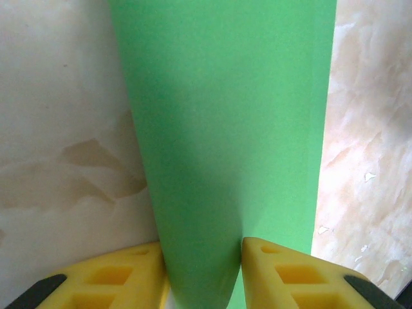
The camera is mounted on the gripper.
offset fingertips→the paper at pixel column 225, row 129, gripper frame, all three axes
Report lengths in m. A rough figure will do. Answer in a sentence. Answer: My fingers reach the paper at pixel column 225, row 129 once I move 0.01m right, 0.04m up and 0.01m forward.
